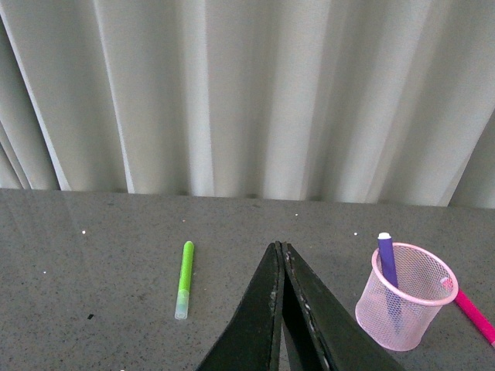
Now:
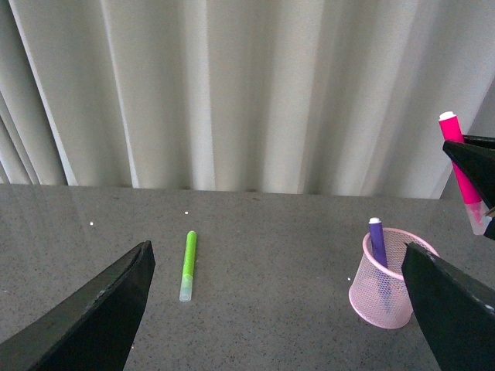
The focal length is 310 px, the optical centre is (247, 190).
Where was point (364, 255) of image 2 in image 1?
[373, 272]
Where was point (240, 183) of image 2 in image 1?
[240, 189]
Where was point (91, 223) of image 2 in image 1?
[83, 232]
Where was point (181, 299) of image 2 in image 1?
[176, 317]
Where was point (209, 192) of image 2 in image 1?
[208, 198]
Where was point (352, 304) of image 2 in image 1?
[359, 323]
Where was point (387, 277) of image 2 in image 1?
[398, 299]
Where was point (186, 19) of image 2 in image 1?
[183, 17]
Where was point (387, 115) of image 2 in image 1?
[395, 119]
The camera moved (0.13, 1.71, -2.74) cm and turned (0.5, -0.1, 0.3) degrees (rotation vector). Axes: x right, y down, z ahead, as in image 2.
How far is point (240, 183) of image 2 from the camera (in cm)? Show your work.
Same point in image 1: (240, 189)
Lens distortion: small
With the camera's turn undone = (240, 189) rotated by (-0.5, 0.1, -0.3) degrees = (241, 192)
Disparity in y = 192 - 183 = 9 px, too small to triangulate
Depth ≈ 67.0 cm
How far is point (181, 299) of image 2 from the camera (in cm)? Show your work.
Same point in image 1: (176, 317)
Lens distortion: small
With the camera's turn undone = (176, 317) rotated by (-0.5, 0.1, -0.3) degrees = (177, 320)
Disparity in y = 320 - 299 = 21 px
Pixels from centre = 320 - 190 = 130 px
Depth = (focal length * move down - pixels from centre * move ahead) / disparity = (310 * 1.71 - 130 * (-2.74)) / 21 = (530.1 - (-356.2)) / 21 = 886.3 / 21 = 42.2 cm
